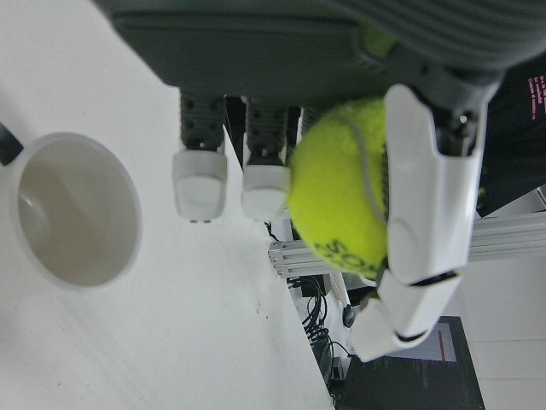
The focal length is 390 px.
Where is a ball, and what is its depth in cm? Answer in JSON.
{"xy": [337, 183], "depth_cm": 10.5}
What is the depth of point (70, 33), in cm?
33.9
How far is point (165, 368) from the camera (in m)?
0.392
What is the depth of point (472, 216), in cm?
8.0
